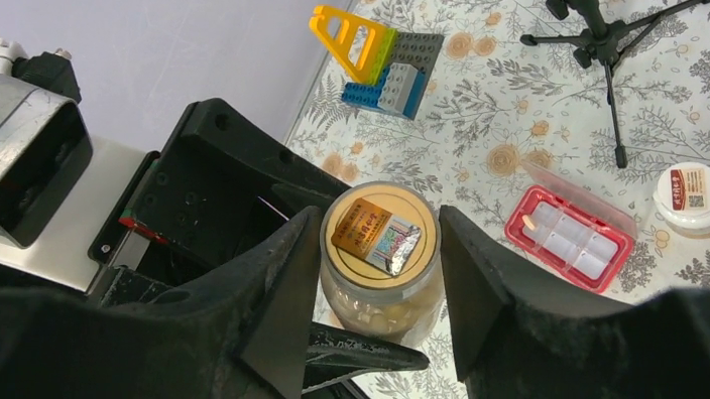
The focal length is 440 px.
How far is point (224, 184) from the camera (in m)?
0.196
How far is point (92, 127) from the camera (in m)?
0.623
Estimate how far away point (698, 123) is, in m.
0.406
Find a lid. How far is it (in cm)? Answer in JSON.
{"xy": [391, 196], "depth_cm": 15.2}
